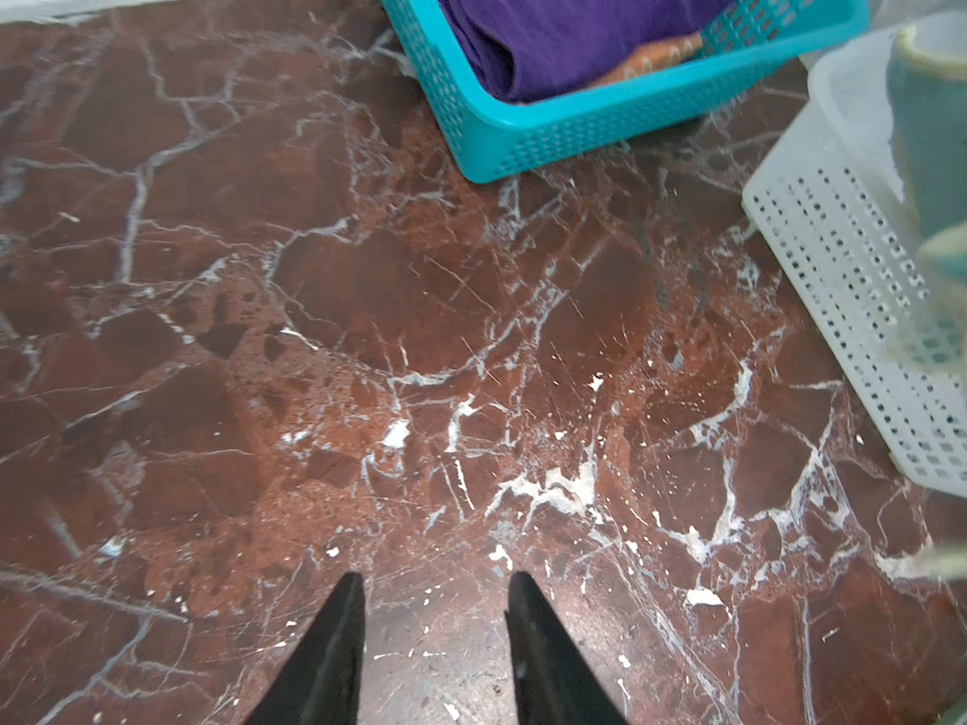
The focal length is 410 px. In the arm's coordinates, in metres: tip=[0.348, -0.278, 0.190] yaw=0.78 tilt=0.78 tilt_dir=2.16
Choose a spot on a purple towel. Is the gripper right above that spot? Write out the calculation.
Purple towel: pixel (538, 47)
Where the gripper would land: (380, 533)
Error right in the image ~ 0.103 m
Error up in the image ~ 0.327 m
Image right, in the arm's axes = (cos(yaw), sin(yaw)) = (cos(0.78), sin(0.78)) = (0.711, 0.703)
Image up, in the arm's axes = (-sin(yaw), cos(yaw)) = (-0.703, 0.711)
Move = error right * image right + error up * image up = 0.103 * (0.711, 0.703) + 0.327 * (-0.703, 0.711) = (-0.157, 0.305) m
Target = tip + move = (0.348, -0.278) + (-0.157, 0.305) = (0.191, 0.027) m
Length of the move = sqrt((-0.157)**2 + 0.305**2) = 0.343 m
Lined up (within 0.02 m)? 0.343 >= 0.02, so no
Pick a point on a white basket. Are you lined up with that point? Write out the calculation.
White basket: pixel (822, 193)
Where the gripper would land: (380, 533)
Error right in the image ~ 0.321 m
Error up in the image ~ 0.227 m
Image right, in the arm's axes = (cos(yaw), sin(yaw)) = (cos(0.78), sin(0.78)) = (0.711, 0.703)
Image up, in the arm's axes = (-sin(yaw), cos(yaw)) = (-0.703, 0.711)
Move = error right * image right + error up * image up = 0.321 * (0.711, 0.703) + 0.227 * (-0.703, 0.711) = (0.069, 0.387) m
Target = tip + move = (0.348, -0.278) + (0.069, 0.387) = (0.417, 0.109) m
Length of the move = sqrt(0.069**2 + 0.387**2) = 0.393 m
Lined up (within 0.02 m)? 0.393 >= 0.02, so no
